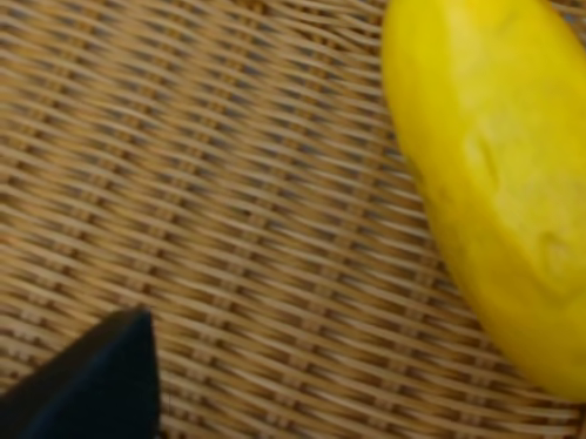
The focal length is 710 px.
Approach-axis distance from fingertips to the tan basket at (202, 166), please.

Around 9.9 cm

